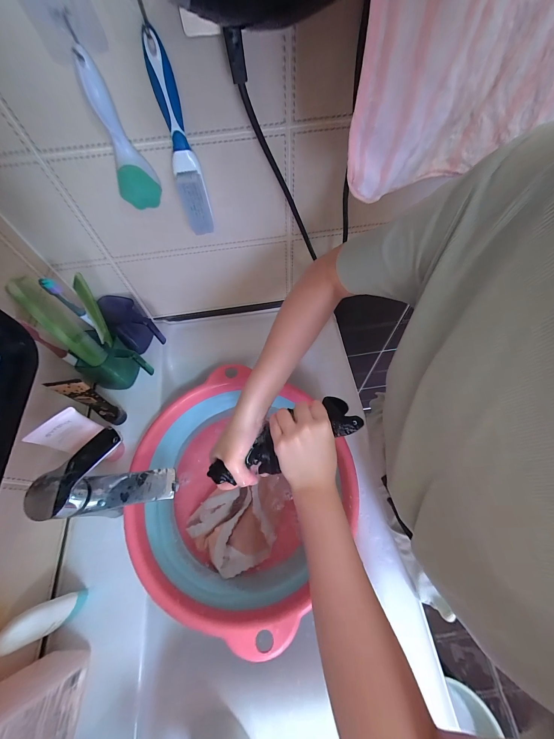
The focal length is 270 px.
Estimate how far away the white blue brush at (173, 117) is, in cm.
32.4
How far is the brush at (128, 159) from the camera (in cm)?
31.2
